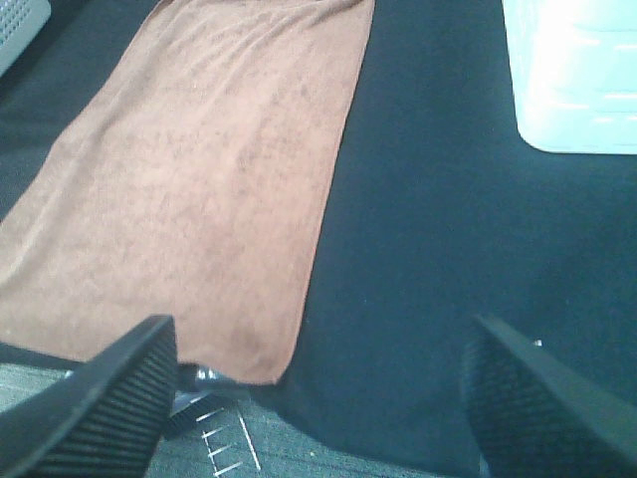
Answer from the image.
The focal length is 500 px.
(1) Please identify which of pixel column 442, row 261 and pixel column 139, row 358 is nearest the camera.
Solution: The nearer one is pixel column 139, row 358.
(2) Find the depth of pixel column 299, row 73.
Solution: Around 22.8 in.
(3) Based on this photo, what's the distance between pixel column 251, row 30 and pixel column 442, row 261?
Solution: The distance is about 16.0 in.
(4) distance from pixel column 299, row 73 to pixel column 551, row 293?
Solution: It comes to 14.2 in.
